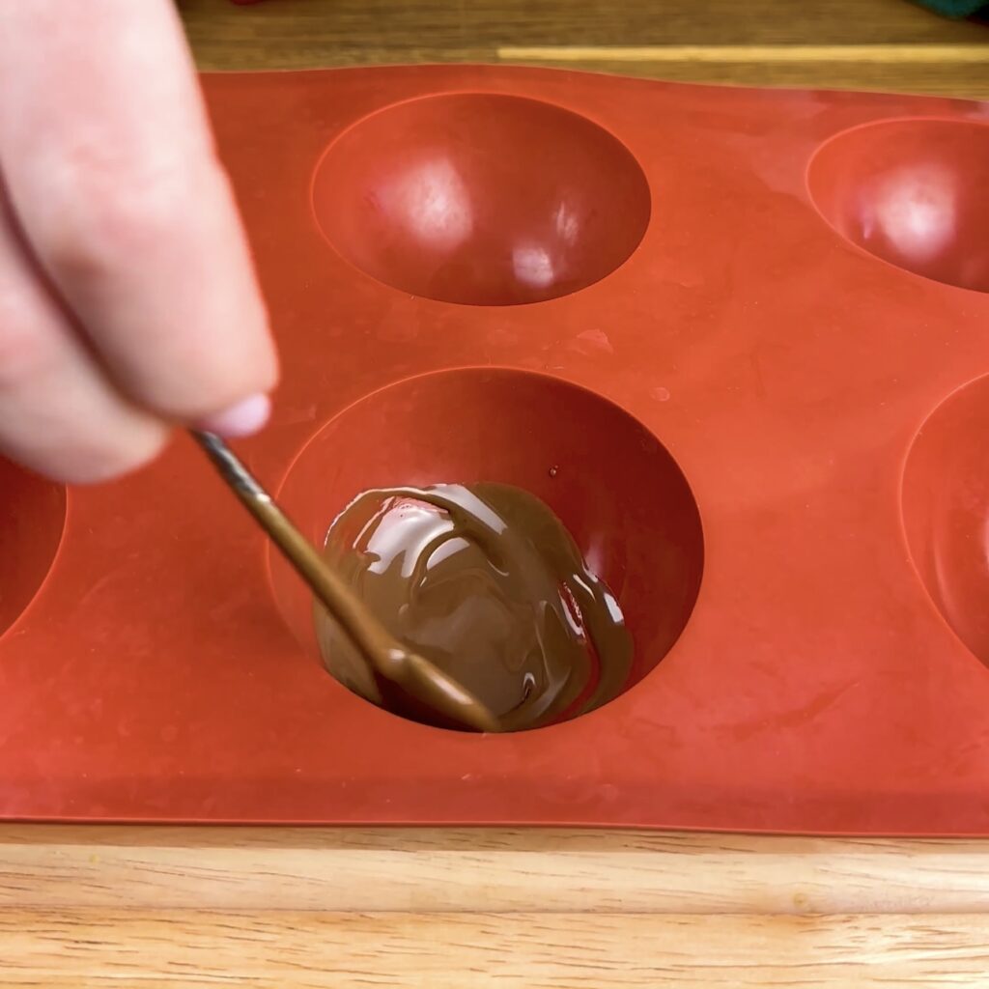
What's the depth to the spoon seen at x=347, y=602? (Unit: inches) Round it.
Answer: 9 in
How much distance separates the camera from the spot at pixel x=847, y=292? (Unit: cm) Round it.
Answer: 27 cm
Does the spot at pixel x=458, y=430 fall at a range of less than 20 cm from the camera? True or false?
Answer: false
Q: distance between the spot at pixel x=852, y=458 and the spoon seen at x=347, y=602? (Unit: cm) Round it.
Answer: 9 cm
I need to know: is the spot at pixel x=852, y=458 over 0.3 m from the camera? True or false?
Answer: false
